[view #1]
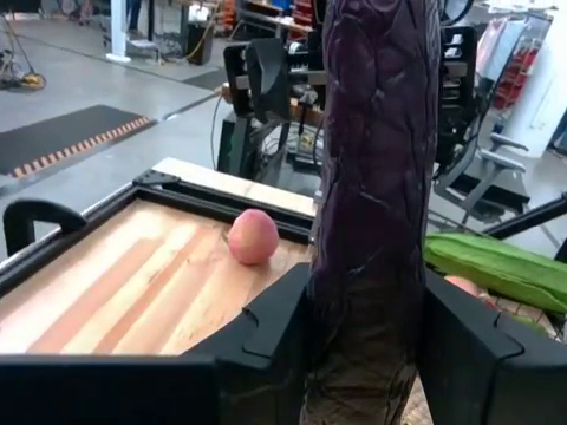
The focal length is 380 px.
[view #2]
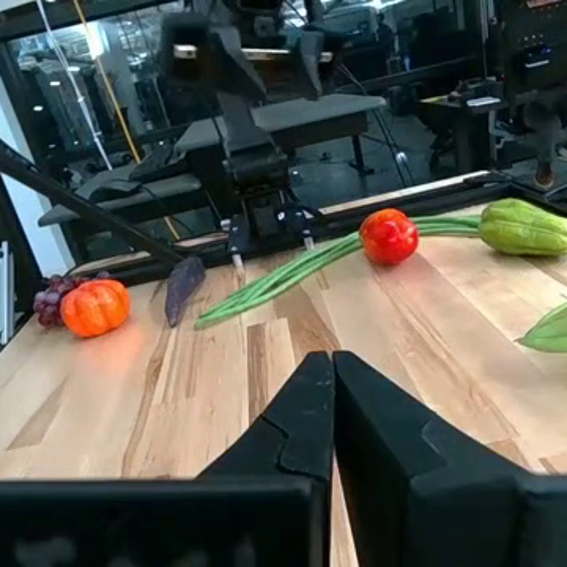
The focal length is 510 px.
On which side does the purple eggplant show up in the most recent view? left
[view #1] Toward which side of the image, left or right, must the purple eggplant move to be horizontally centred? left
